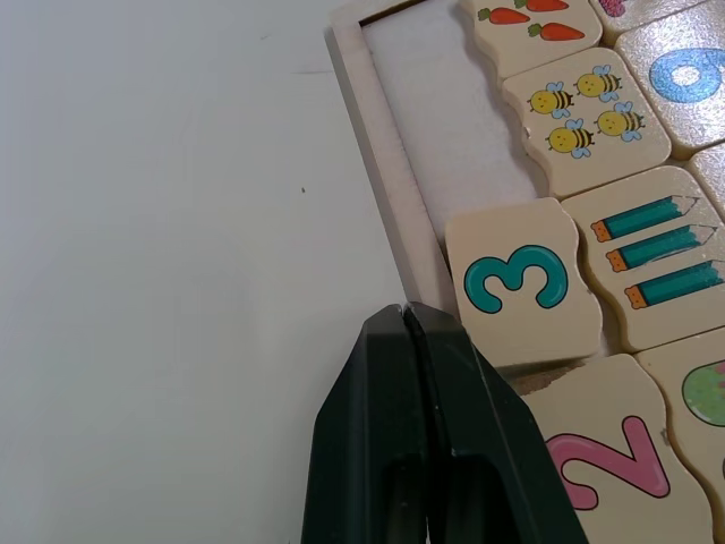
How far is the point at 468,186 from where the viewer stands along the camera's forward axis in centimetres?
11.0

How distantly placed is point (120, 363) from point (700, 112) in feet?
0.516

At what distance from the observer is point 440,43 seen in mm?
126

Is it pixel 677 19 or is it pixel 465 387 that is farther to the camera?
pixel 677 19

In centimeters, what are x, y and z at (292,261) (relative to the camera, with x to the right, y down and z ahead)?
(-1.8, -0.3, 11.9)

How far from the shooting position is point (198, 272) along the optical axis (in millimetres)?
125

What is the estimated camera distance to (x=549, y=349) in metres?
0.091

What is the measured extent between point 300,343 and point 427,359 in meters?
0.045

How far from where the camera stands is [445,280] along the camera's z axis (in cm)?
10.4

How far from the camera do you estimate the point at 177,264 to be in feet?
0.418

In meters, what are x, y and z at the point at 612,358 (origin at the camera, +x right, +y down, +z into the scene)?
(0.050, 0.017, 0.087)

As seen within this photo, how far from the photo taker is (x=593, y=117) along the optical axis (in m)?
0.104

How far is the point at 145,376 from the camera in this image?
0.119 meters

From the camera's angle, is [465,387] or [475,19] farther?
[475,19]

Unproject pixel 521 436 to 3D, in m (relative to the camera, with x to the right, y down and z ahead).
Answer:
(0.023, 0.023, 0.062)

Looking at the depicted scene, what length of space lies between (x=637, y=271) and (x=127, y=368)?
12.8 cm

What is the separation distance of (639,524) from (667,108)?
0.289 ft

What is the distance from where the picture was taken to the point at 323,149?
0.127 meters

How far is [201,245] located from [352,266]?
0.046 m

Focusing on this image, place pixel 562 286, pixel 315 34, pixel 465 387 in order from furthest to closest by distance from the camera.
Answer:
pixel 315 34
pixel 562 286
pixel 465 387

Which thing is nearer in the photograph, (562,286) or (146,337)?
(562,286)

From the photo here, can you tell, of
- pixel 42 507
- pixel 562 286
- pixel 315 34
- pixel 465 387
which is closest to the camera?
pixel 465 387

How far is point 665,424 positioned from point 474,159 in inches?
2.77
